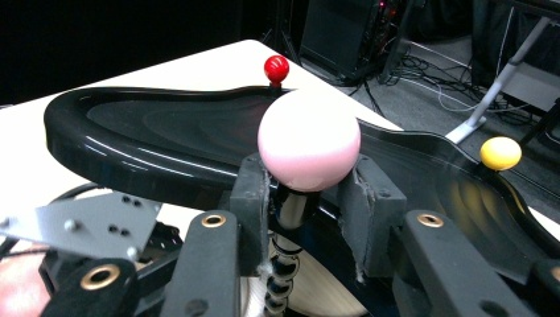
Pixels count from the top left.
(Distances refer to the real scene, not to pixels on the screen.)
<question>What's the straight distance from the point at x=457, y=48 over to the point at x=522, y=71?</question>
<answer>Roughly 2.3 ft.</answer>
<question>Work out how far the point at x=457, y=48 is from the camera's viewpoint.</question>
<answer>Roughly 6.2 ft.</answer>
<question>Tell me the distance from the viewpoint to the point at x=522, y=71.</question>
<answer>Roughly 4.3 ft.</answer>
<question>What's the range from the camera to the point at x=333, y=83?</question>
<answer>Roughly 5.8 ft.</answer>
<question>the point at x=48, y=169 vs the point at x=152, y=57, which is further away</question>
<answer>The point at x=152, y=57.</answer>
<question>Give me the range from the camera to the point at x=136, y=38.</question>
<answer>Roughly 3.9 ft.</answer>
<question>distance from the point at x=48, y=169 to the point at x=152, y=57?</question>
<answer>Roughly 3.5 ft.</answer>
